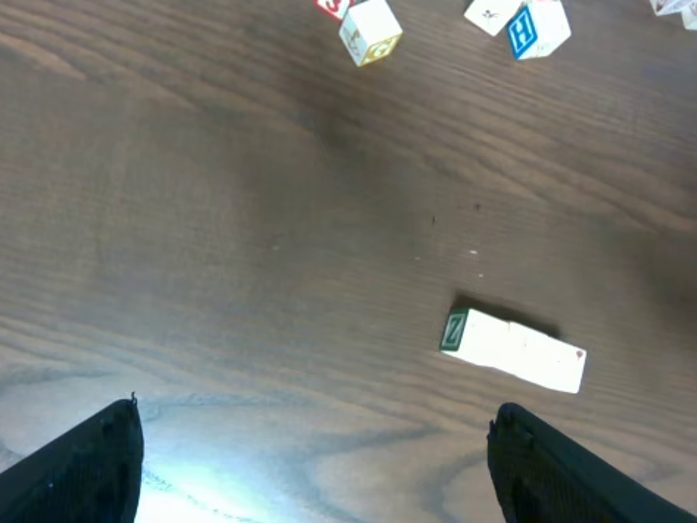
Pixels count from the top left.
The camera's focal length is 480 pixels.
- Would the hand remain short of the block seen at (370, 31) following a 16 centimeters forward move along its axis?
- yes
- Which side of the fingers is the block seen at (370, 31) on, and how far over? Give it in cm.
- right 3.6 centimeters
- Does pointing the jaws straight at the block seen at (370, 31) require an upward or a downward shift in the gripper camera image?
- up
